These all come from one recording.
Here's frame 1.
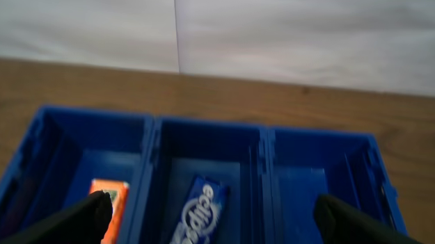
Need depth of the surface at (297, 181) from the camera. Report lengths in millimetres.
263
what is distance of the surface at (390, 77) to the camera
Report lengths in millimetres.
322
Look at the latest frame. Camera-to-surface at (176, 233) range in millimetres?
203
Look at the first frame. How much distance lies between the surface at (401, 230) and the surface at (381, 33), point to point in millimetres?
211
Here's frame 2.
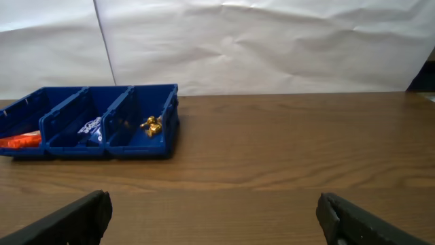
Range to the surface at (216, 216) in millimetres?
286
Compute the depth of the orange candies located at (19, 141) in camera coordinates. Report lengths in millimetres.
375
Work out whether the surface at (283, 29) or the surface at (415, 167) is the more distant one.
surface at (283, 29)
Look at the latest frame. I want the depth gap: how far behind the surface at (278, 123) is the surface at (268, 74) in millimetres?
110
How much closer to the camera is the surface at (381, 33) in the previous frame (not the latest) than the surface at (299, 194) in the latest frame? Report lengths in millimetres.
54
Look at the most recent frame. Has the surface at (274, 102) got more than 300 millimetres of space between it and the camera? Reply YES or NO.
YES
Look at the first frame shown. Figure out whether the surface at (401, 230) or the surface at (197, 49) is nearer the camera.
surface at (401, 230)
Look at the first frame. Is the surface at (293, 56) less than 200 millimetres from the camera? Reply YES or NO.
NO
